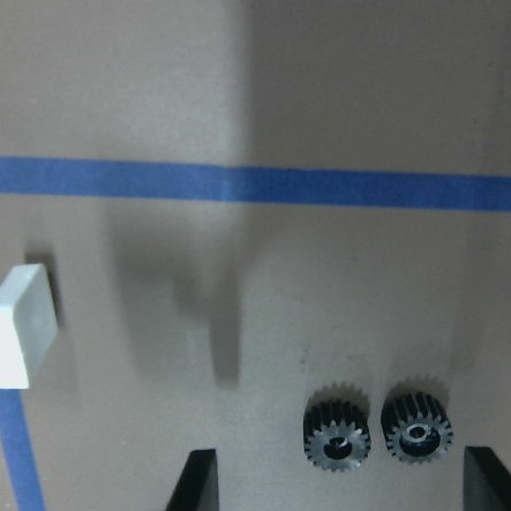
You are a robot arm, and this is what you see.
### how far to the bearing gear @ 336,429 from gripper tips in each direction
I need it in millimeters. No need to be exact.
Left: 0 millimeters; up: 8 millimeters; forward: 11 millimeters

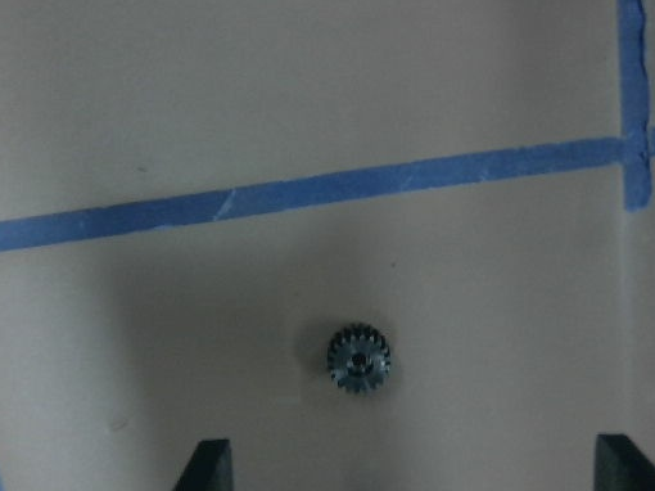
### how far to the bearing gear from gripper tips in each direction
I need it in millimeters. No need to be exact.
Left: 15 millimeters; up: 14 millimeters; forward: 45 millimeters

